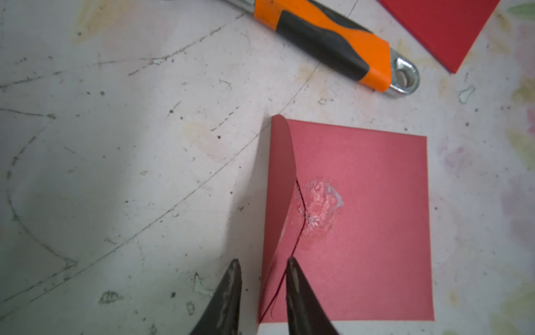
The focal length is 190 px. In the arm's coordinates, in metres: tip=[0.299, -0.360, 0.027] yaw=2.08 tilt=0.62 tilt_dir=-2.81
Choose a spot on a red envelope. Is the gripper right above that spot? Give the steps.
Red envelope: at (348, 207)
Spot straight below the gripper: (263, 267)
Gap right in the picture: about 0.054 m
Gap up in the picture: about 0.027 m
Picture right, in the arm's axes = (cos(yaw), sin(yaw)) = (cos(2.08), sin(2.08)) = (-0.487, 0.873)
Picture up, in the arm's axes = (-sin(yaw), cos(yaw)) = (-0.873, -0.487)
Move = gap right * picture right + gap up * picture up = 0.054 * (-0.487, 0.873) + 0.027 * (-0.873, -0.487) = (-0.050, 0.034) m
Target = tip + move = (0.299, -0.360) + (-0.050, 0.034) = (0.249, -0.326) m
Length of the move = sqrt((-0.050)^2 + 0.034^2) = 0.060 m
Lined up (within 0.02 m)? 0.060 >= 0.02, so no
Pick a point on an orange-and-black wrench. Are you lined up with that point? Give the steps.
Orange-and-black wrench: at (326, 34)
Spot straight below the gripper: (263, 267)
Gap right in the picture: about 0.036 m
Gap up in the picture: about 0.123 m
Picture right, in the arm's axes = (cos(yaw), sin(yaw)) = (cos(2.08), sin(2.08)) = (-0.487, 0.873)
Picture up, in the arm's axes = (-sin(yaw), cos(yaw)) = (-0.873, -0.487)
Move = gap right * picture right + gap up * picture up = 0.036 * (-0.487, 0.873) + 0.123 * (-0.873, -0.487) = (-0.125, -0.028) m
Target = tip + move = (0.299, -0.360) + (-0.125, -0.028) = (0.174, -0.388) m
Length of the move = sqrt((-0.125)^2 + (-0.028)^2) = 0.128 m
Lined up (within 0.02 m)? 0.128 >= 0.02, so no
